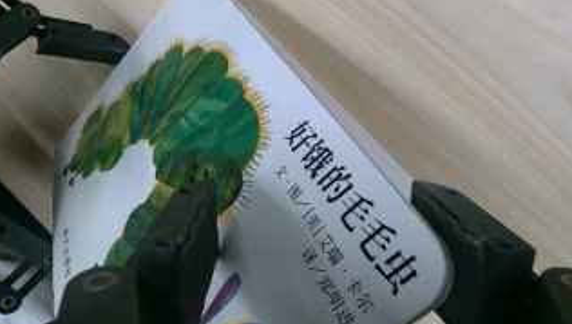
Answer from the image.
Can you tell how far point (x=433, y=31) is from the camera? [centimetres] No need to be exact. I'd say 18 cm.
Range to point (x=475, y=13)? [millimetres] 176 mm from the camera.
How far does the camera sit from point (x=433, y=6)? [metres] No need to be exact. Maybe 0.18 m.
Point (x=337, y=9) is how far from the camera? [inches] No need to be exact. I'd say 8 in.
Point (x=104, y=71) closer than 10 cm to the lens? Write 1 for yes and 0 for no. 0
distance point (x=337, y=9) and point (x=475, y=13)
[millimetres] Roughly 60 mm.
